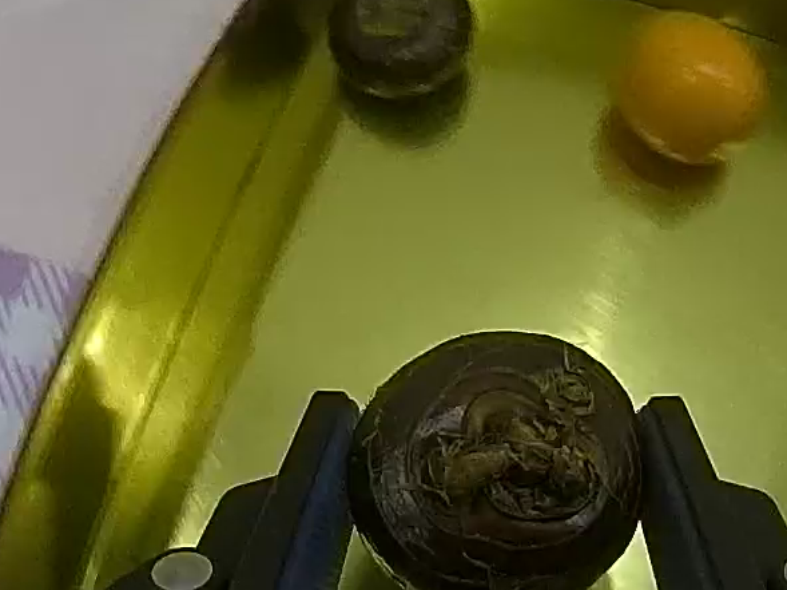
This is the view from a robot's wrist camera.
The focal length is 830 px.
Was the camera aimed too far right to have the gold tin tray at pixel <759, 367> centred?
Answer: no
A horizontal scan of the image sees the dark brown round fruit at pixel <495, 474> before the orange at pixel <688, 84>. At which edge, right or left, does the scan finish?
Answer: right
